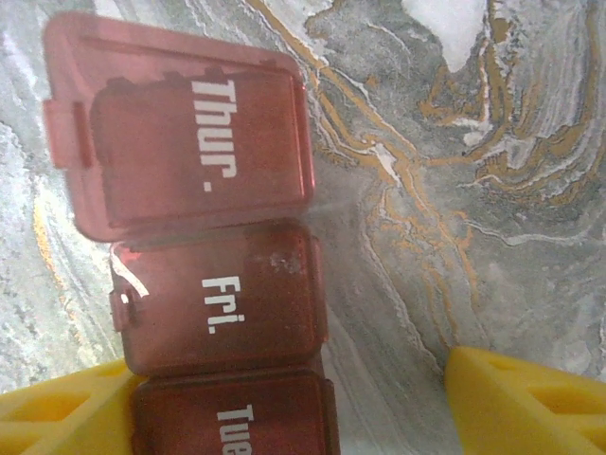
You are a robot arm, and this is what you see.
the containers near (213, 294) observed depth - 7 cm
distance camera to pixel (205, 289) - 7 cm
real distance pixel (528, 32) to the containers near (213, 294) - 9 cm
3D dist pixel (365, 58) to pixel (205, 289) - 6 cm
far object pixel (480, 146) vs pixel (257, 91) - Pixel (480, 146)
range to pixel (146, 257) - 7 cm
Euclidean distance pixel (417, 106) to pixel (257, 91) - 4 cm
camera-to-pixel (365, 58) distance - 9 cm
